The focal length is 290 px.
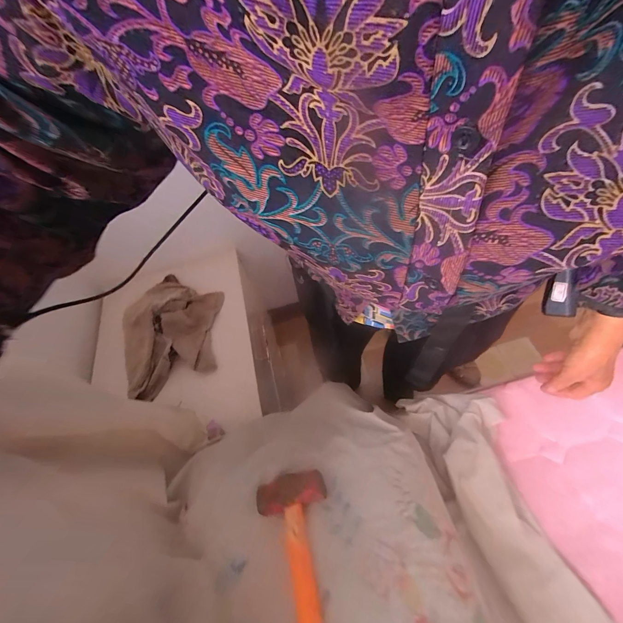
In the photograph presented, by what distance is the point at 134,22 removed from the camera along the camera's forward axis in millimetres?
126

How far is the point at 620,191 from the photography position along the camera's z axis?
0.125m

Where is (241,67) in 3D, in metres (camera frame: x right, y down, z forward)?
(-0.032, -0.111, 0.134)

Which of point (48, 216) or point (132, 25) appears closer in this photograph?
point (132, 25)

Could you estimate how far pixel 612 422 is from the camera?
0.520 meters

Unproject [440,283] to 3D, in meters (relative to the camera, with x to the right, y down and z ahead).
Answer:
(0.080, -0.017, 0.181)

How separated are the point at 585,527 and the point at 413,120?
2.164 feet

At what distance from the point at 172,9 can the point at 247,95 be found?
1.58 inches

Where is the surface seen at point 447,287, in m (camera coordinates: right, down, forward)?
(0.083, -0.015, 0.180)

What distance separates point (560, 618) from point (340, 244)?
615 mm

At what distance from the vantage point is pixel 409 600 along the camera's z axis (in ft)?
1.102

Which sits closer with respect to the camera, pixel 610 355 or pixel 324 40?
pixel 324 40

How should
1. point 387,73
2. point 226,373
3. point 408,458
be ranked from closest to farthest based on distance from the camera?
point 387,73 < point 408,458 < point 226,373

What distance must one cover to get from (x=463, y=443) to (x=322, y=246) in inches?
19.56

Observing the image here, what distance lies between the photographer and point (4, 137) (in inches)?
7.05

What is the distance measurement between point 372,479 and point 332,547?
95 mm

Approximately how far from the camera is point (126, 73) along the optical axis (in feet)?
0.455

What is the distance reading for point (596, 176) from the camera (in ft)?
0.423

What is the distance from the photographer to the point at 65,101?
6.81 inches

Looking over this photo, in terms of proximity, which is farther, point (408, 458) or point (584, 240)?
point (408, 458)

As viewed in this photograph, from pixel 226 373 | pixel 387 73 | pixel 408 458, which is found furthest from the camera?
pixel 226 373

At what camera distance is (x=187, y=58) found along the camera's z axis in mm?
132

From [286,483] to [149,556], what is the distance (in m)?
0.188
